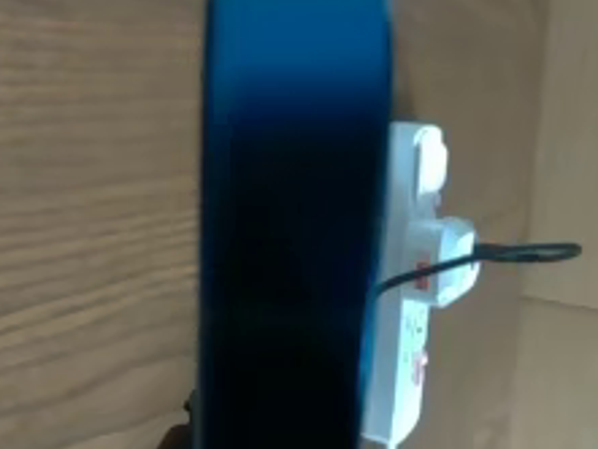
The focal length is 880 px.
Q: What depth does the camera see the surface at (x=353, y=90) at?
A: 0.053 m
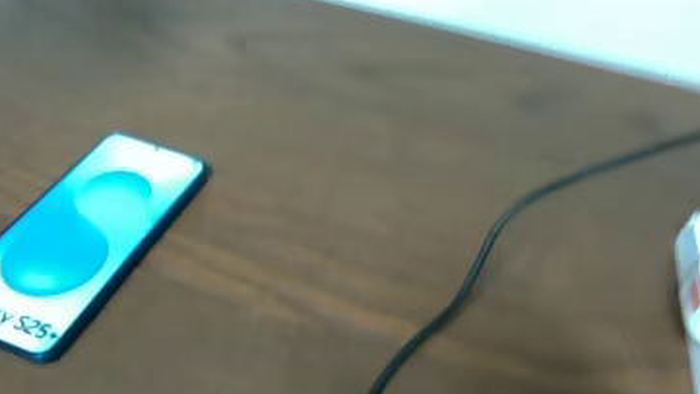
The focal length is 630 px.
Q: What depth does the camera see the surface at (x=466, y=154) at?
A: 0.450 m
